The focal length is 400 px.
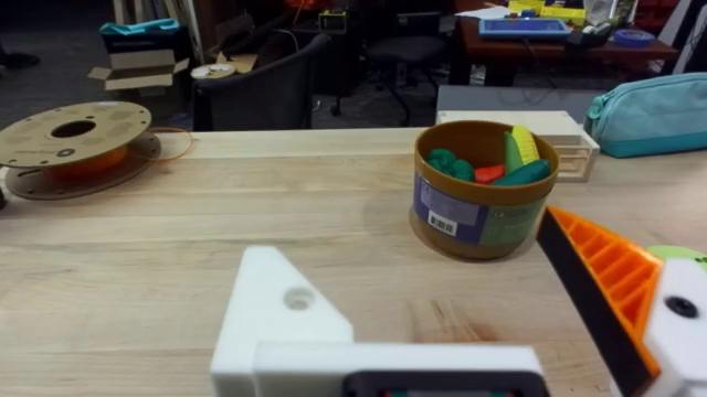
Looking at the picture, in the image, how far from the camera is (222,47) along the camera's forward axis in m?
2.84

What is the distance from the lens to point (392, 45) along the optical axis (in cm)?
249.6

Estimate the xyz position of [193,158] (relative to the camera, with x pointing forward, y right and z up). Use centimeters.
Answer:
(58.7, -22.8, 6.5)

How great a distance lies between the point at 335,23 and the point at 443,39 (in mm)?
704

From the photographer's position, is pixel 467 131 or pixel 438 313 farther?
pixel 467 131

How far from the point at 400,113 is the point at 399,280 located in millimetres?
2239

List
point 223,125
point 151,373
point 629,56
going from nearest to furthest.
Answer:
1. point 151,373
2. point 223,125
3. point 629,56

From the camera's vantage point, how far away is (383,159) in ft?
1.91

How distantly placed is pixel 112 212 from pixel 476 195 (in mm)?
420

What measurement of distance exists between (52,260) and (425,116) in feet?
7.44

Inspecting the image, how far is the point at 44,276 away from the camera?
1.313ft

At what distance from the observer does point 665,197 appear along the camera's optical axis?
0.49 metres

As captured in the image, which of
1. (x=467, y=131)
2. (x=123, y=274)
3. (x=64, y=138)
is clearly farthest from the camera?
(x=64, y=138)

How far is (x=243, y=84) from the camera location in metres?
0.95

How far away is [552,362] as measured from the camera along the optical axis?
320 millimetres

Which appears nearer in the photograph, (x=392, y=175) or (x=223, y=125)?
(x=392, y=175)

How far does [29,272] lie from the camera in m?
0.41

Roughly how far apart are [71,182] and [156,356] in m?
0.33

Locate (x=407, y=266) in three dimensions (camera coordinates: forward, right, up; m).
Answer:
(0.407, 0.057, -0.065)

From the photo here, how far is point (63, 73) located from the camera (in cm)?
312.7

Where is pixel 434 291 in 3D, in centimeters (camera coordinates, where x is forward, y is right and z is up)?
(38.0, 8.0, -8.4)

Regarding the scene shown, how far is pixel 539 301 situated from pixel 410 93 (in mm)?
2565

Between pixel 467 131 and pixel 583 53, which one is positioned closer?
pixel 467 131
